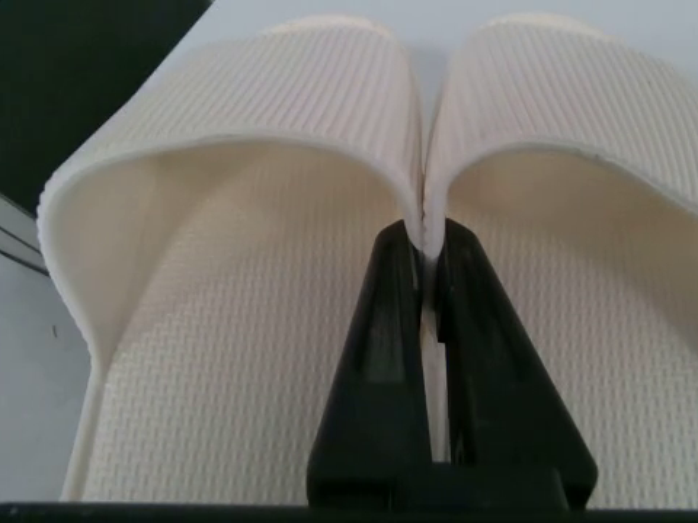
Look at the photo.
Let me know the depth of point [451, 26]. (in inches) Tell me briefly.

Roughly 13.3 inches.

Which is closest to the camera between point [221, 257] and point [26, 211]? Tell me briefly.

Pretty sure it's point [221, 257].

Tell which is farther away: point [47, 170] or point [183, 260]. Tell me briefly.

Point [47, 170] is more distant.

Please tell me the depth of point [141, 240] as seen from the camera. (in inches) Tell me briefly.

Roughly 8.5 inches from the viewpoint.

